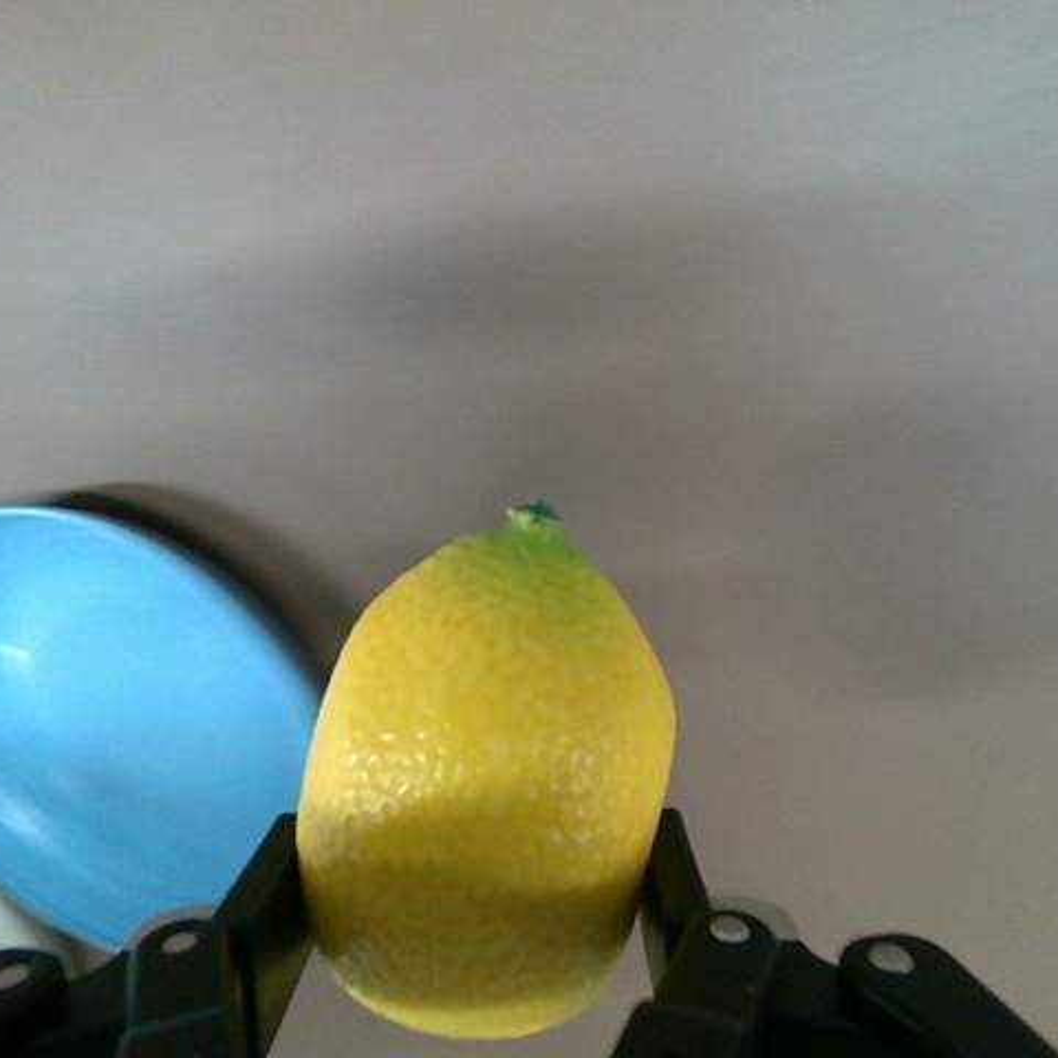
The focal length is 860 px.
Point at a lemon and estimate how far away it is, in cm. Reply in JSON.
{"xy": [488, 776], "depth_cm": 12.0}
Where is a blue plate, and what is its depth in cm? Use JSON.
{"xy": [95, 715], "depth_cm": 33.1}
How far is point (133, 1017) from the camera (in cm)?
9.4
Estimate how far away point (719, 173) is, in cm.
21.8
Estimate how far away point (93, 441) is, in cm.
30.1
